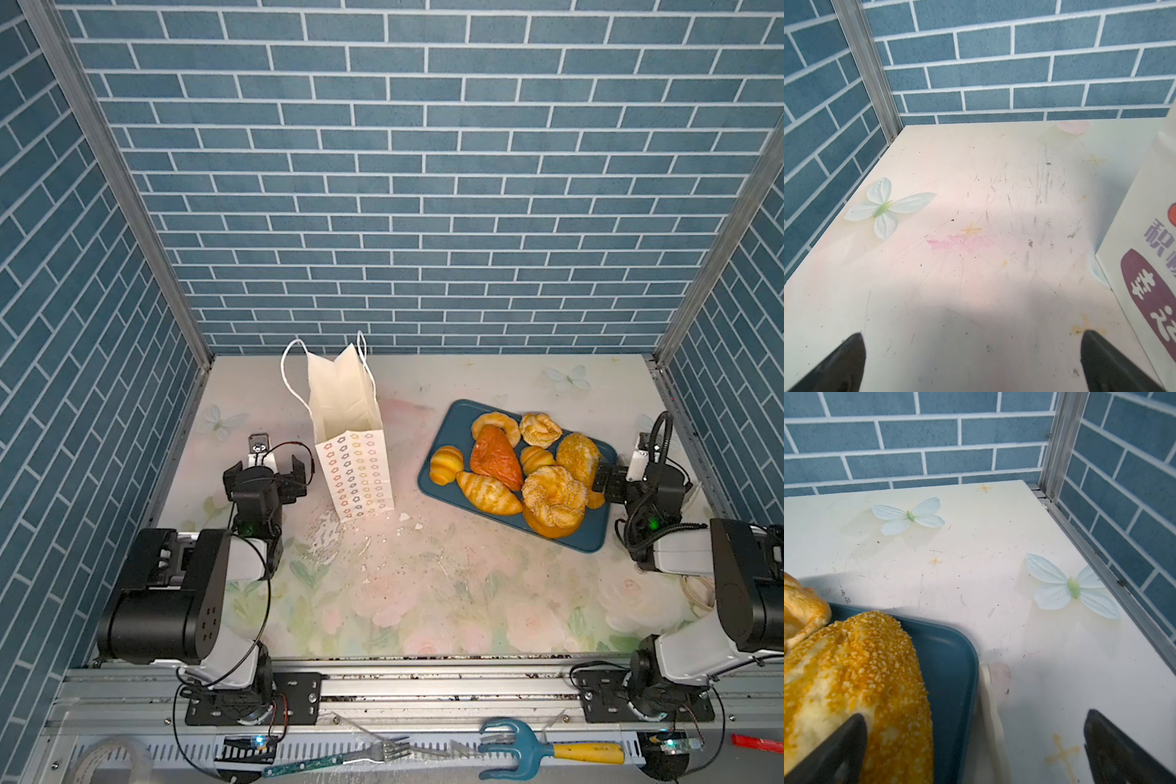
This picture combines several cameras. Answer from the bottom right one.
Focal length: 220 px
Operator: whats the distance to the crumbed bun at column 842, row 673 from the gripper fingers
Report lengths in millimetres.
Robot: 67 mm.
